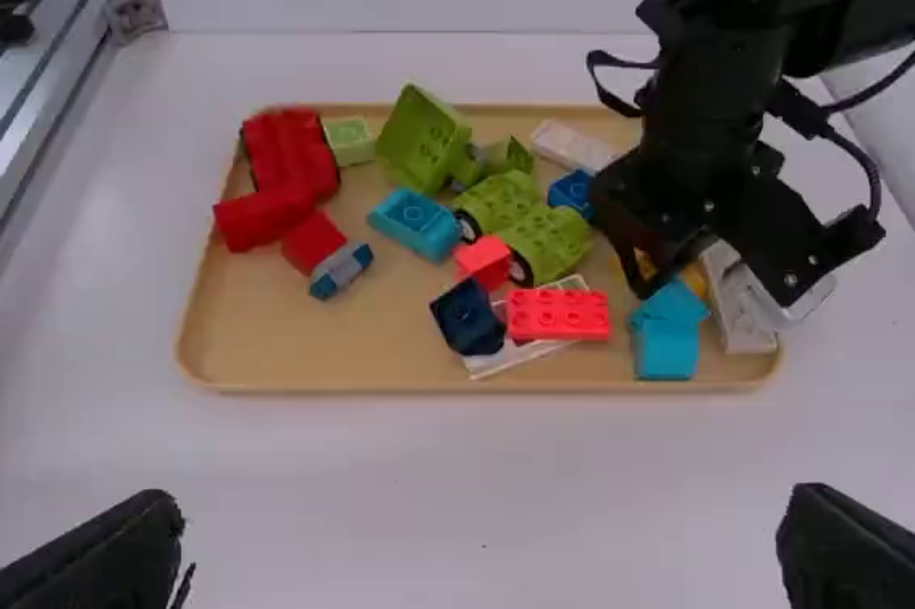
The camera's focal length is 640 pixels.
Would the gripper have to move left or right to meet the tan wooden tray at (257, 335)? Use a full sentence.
The tan wooden tray at (257, 335) is positioned to the gripper's left.
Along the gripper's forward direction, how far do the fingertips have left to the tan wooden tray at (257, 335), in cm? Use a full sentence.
To be level with the tan wooden tray at (257, 335), the gripper must still advance 27.8 centimeters.
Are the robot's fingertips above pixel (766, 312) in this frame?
No.
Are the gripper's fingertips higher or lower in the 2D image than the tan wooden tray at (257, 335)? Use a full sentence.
The gripper's fingertips are lower in the 2D image.
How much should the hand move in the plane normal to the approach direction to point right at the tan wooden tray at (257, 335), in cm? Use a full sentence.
Aligning the claw with the tan wooden tray at (257, 335) in the gripper's own frame takes 14.3 centimeters to the left and 12.8 centimeters down.
